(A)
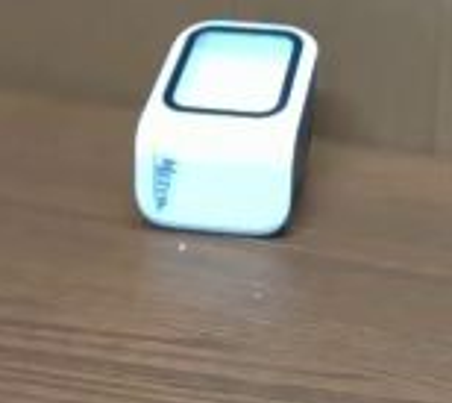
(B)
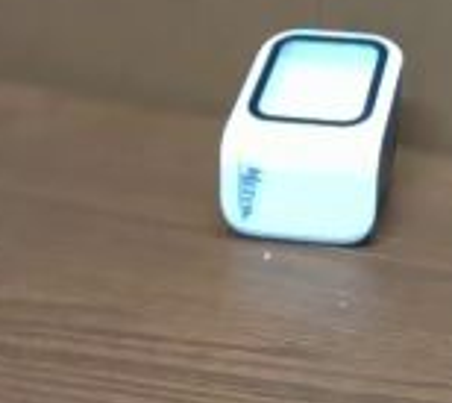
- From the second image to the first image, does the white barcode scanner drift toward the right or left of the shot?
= left
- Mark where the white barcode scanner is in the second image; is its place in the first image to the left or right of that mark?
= left
